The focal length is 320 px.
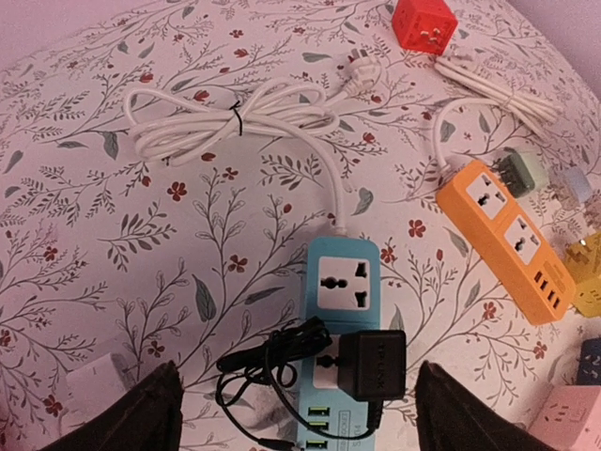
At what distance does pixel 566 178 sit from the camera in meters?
0.263

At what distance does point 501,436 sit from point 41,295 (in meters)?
0.299

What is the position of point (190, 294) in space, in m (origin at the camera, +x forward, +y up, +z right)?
(0.218, -0.052, -0.077)

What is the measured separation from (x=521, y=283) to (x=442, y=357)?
9.1 cm

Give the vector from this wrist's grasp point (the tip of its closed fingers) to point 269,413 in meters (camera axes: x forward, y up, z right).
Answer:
(0.098, -0.079, -0.019)

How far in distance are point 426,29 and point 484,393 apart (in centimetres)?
38.0

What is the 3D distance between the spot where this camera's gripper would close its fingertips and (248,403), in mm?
127

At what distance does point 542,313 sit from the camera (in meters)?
0.208

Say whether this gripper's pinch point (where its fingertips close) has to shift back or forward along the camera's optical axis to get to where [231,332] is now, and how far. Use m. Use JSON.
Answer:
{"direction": "forward", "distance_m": 0.117}

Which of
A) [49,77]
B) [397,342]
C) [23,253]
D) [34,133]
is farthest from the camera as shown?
[49,77]

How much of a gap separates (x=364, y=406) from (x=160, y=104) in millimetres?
307

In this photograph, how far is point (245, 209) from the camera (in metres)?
0.245

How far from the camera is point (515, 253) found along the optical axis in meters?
0.217

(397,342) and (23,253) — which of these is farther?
(23,253)

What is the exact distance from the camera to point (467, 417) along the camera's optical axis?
0.059 metres

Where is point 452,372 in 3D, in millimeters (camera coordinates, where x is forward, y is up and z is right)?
(209, -116, 119)

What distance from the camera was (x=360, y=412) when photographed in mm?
169

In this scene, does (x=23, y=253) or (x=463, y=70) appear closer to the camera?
(x=23, y=253)

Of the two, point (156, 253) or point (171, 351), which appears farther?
point (156, 253)

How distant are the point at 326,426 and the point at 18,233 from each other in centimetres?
30.3

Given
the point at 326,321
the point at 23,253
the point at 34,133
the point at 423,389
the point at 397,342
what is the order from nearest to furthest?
the point at 423,389, the point at 397,342, the point at 326,321, the point at 23,253, the point at 34,133

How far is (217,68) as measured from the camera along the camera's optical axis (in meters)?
0.303

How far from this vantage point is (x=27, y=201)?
0.231m

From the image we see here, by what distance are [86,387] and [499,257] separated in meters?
0.322

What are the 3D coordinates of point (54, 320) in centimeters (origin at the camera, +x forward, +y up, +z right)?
(19.7, -7.9, -19.4)

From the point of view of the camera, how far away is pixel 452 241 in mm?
250

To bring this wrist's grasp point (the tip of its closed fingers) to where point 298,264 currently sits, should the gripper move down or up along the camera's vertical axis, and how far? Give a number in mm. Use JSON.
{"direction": "up", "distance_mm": 21}
